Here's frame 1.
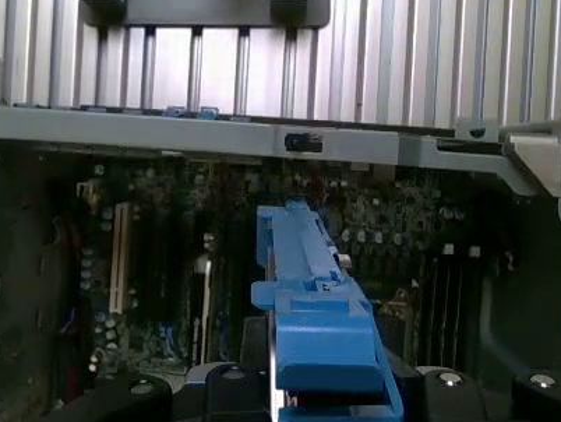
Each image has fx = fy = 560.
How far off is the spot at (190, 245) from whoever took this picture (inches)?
17.4
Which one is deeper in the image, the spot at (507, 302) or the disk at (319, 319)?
spot at (507, 302)
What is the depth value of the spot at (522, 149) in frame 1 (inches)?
11.8
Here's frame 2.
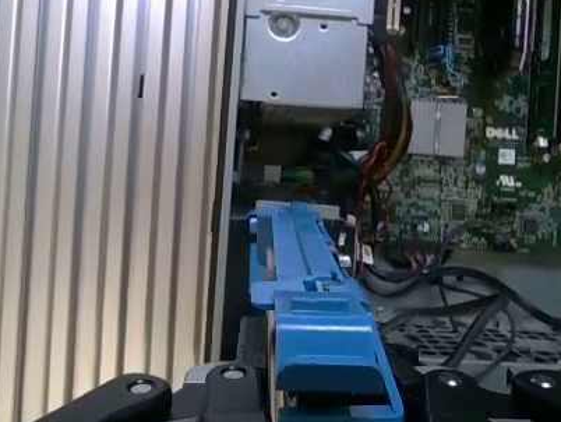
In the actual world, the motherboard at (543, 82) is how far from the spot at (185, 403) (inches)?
16.3
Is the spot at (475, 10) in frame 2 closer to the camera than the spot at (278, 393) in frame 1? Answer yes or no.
no
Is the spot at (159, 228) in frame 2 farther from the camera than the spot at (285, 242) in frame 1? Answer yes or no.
yes
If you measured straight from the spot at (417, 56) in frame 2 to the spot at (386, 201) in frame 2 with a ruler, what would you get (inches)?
4.6
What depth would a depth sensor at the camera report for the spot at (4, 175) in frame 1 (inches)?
12.5
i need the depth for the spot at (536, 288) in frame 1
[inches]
14.5
